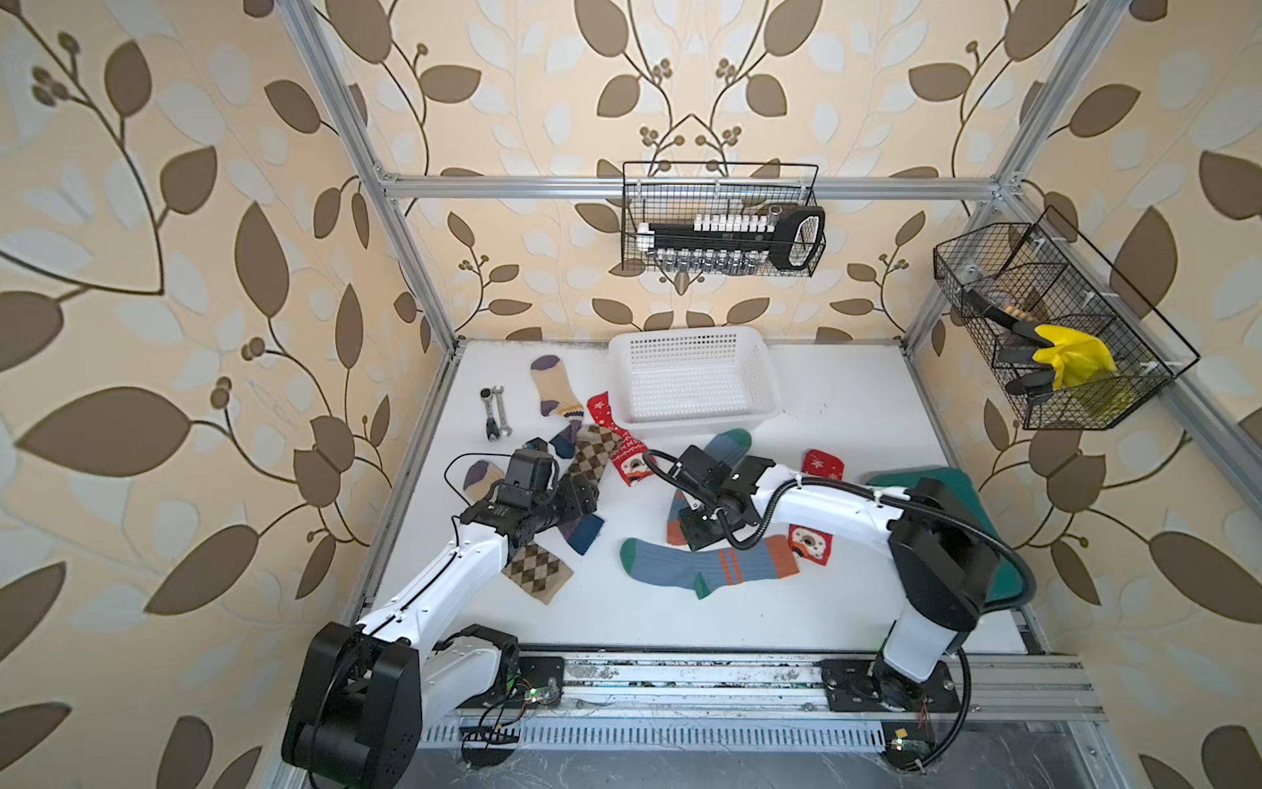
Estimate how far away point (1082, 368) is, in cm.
69.5
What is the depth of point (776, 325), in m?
1.23
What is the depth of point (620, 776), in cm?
67.9
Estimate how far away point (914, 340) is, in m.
1.23
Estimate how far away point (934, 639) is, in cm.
54.7
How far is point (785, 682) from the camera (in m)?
0.76
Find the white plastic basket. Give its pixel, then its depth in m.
(662, 382), 1.152 m
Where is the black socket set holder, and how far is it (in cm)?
(793, 237), 85.3 cm
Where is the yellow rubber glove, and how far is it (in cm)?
(1079, 358), 69.8 cm
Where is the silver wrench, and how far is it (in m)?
(497, 391), 1.130 m
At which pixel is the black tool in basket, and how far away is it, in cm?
(1038, 384), 65.2 cm
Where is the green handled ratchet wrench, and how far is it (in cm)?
(493, 430), 104.9 cm
